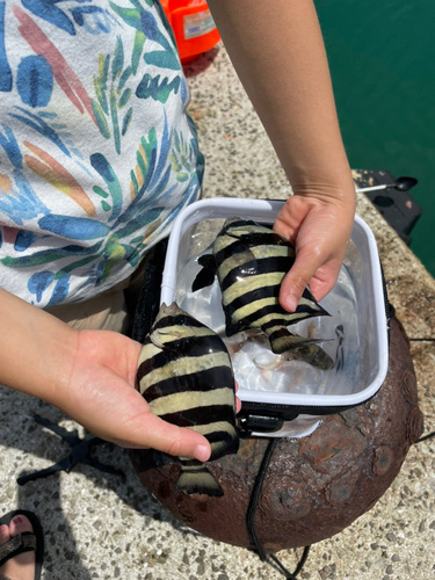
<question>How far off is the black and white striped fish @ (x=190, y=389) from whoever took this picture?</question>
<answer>It's roughly 45.3 cm from the lens.</answer>
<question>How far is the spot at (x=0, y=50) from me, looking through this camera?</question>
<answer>Depth: 38.8 cm.</answer>
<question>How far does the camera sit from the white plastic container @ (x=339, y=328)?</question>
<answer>That's 58.7 cm.</answer>
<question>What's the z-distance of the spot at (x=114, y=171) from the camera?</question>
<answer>I'd say 47.8 cm.</answer>
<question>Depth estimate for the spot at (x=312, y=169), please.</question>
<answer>Looks like 52.8 cm.</answer>
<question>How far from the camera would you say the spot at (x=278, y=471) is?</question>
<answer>The depth is 54.2 cm.</answer>
